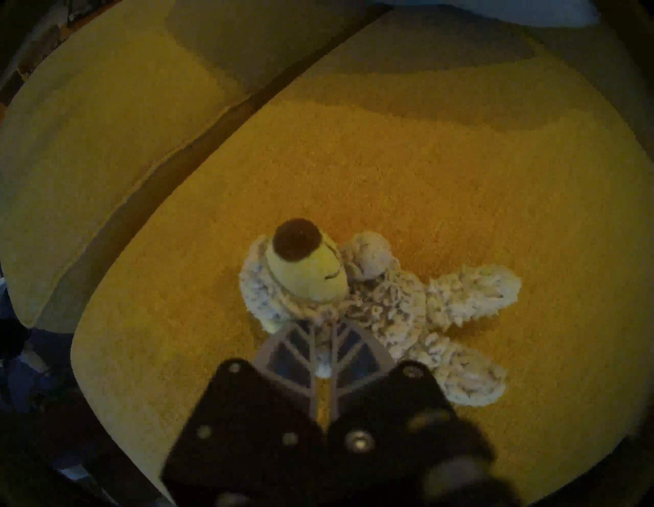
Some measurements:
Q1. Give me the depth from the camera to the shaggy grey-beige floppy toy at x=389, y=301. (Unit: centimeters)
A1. 10.8 cm

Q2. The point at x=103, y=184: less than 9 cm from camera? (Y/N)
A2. N

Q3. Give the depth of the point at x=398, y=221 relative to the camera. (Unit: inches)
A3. 6.0 in

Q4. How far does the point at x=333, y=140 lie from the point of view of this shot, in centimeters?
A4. 17.5 cm

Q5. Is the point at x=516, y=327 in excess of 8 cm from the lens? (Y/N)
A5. Y

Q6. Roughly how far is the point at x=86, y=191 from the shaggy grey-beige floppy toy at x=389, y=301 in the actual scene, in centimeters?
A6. 26.0 cm

